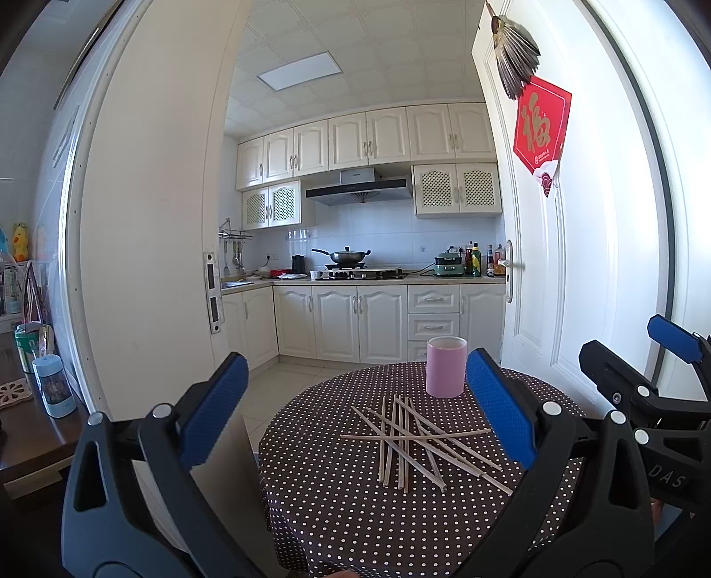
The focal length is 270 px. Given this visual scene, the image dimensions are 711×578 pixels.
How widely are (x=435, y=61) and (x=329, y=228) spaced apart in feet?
5.96

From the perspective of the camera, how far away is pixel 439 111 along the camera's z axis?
195.4 centimetres

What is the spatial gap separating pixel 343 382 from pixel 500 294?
1.64 meters

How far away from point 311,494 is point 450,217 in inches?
94.04

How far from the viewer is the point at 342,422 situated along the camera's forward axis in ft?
1.38

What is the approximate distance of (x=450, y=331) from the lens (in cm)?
195.2

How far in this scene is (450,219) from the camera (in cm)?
233.3

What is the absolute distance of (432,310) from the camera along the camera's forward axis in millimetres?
1981

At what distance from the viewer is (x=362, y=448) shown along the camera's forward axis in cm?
34.5

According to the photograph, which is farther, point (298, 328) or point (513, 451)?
point (298, 328)

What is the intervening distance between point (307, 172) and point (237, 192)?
879 mm

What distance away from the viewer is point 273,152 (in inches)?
96.10

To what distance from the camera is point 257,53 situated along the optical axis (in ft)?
4.05

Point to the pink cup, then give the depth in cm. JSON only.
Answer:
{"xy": [445, 367], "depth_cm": 47.2}

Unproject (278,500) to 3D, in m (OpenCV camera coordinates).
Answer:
(-0.094, 0.267, 0.233)

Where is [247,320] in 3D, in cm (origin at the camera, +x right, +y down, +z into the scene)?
(-85.8, 35.3, 200.5)

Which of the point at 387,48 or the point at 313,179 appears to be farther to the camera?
the point at 313,179

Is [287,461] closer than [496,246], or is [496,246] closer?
[287,461]
